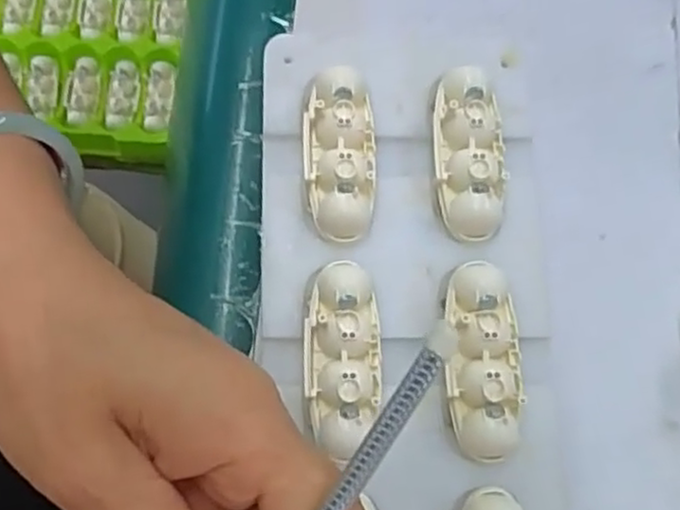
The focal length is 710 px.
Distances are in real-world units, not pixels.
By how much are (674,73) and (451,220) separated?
128mm

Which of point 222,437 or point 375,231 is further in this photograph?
point 375,231

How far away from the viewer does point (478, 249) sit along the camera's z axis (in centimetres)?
25.0

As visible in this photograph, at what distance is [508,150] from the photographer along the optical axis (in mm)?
262

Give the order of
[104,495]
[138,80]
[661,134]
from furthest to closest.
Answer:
[138,80] > [661,134] > [104,495]

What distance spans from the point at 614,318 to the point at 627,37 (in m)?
0.119

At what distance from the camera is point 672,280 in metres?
0.276

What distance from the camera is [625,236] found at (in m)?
0.277

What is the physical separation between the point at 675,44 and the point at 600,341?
0.134 meters

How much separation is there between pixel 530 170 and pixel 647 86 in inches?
2.88

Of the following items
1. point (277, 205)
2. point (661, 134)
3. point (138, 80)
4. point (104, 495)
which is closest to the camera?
point (104, 495)

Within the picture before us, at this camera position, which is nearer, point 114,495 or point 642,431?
point 114,495

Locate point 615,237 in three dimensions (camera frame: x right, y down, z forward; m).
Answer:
(0.105, -0.007, 0.277)

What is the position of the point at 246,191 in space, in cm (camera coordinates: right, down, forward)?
(-3.6, -2.4, 27.2)

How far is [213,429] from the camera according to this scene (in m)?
0.158

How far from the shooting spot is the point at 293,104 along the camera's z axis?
10.18 inches

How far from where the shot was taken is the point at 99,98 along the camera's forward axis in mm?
565

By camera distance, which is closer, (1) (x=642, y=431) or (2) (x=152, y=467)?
(2) (x=152, y=467)

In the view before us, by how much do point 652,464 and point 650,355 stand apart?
0.039 meters

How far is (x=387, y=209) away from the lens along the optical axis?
0.254m

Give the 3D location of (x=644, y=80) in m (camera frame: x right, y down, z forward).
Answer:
(0.124, -0.071, 0.295)

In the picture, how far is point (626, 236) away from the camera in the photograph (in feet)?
0.911

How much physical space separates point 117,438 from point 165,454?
1.2cm
